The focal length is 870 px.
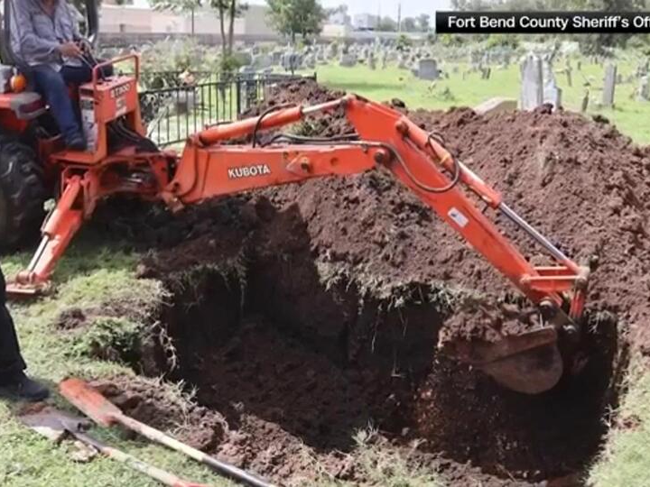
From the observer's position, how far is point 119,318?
5.57 metres

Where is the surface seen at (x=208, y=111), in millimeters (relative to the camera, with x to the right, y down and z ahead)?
(-2051, -2321, 15141)

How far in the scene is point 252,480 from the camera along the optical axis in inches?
155

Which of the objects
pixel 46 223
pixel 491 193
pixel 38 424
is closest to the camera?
pixel 38 424

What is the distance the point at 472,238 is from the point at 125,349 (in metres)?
2.28

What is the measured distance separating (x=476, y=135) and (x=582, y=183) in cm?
138

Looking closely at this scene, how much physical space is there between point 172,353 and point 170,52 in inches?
782

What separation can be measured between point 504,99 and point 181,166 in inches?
265

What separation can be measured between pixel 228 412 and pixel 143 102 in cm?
846

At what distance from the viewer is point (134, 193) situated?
6.81m

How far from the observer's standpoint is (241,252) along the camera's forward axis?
22.4 feet

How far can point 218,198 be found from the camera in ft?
23.6

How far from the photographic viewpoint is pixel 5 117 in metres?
6.70

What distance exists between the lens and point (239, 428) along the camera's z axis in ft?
17.8

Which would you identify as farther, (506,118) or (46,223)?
(506,118)

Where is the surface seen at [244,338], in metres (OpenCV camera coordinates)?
(-0.63, 0.74, 6.70)

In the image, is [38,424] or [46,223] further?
[46,223]

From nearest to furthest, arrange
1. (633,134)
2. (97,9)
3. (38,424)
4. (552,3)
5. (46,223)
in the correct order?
(38,424) < (46,223) < (97,9) < (633,134) < (552,3)

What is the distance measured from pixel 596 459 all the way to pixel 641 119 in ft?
37.3

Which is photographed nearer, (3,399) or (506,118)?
(3,399)

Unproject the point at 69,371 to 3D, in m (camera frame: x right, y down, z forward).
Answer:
(-1.46, 0.73, 4.92)

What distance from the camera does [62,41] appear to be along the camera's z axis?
21.3 feet

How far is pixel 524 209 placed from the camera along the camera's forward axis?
686 centimetres
